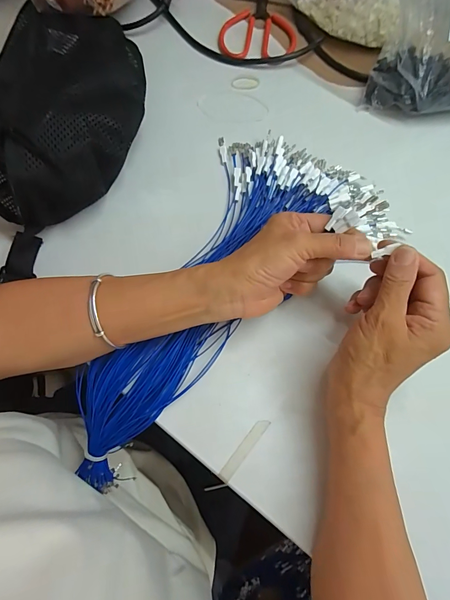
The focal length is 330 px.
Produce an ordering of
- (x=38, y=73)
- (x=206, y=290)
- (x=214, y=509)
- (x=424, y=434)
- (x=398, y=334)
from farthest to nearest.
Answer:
(x=214, y=509)
(x=38, y=73)
(x=424, y=434)
(x=206, y=290)
(x=398, y=334)

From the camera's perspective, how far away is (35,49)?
13.24 inches

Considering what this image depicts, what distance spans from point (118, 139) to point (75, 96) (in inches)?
2.11

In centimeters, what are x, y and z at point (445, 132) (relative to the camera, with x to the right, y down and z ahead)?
(24.5, -18.6, 36.3)

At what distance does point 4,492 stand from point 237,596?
92.9 cm

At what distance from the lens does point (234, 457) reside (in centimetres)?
28.3

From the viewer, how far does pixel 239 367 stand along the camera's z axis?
0.988ft

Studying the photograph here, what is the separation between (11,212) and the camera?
324 mm

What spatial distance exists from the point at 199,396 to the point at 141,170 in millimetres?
248

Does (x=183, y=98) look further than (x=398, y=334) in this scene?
Yes

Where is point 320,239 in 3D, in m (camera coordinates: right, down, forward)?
(0.070, -0.044, 0.240)

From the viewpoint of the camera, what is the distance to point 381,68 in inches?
14.58

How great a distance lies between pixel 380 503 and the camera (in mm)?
220

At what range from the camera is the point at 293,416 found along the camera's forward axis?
0.947ft

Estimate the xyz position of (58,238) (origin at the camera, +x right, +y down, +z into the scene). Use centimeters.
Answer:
(-17.6, -6.5, 34.8)

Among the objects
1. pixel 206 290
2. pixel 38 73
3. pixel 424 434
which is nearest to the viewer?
pixel 206 290

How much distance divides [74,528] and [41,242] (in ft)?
0.861

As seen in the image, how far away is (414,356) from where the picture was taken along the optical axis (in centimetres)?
22.4

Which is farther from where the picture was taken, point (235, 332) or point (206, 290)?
point (235, 332)

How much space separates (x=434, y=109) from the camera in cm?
35.7

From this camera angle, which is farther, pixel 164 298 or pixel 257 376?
pixel 257 376

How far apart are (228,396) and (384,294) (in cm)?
15.7

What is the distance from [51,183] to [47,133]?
0.041 meters
